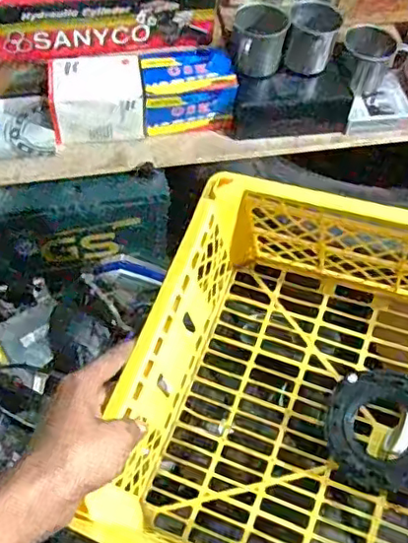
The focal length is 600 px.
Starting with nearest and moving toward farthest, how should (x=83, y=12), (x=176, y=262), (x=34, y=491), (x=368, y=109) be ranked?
1. (x=34, y=491)
2. (x=176, y=262)
3. (x=83, y=12)
4. (x=368, y=109)

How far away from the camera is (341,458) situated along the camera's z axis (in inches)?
20.89

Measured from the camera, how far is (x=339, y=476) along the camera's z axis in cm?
52.7

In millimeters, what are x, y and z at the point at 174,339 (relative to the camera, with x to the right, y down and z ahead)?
(-26, 59, 518)

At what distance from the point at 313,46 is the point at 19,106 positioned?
367 mm

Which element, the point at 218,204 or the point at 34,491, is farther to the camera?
the point at 218,204

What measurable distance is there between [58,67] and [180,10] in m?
0.159

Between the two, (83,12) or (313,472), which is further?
(83,12)

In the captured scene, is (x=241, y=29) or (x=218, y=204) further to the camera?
(x=241, y=29)

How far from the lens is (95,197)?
2.480ft

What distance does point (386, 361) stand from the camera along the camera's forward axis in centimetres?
56.9

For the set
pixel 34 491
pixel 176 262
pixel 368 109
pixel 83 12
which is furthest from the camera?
pixel 368 109

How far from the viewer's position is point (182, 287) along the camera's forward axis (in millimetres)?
507

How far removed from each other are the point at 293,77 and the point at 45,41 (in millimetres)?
302

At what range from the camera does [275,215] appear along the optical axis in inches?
21.38

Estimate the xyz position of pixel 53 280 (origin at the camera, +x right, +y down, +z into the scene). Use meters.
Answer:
(-0.205, 0.012, 0.803)

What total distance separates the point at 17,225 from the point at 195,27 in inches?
12.80

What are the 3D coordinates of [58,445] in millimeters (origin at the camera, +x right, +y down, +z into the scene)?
(-95, 113, 381)

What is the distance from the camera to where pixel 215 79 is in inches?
28.15

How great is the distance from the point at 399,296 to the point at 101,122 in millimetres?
387

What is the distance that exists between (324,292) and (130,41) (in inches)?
14.89

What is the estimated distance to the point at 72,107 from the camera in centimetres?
68.4

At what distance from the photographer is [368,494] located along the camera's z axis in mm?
516
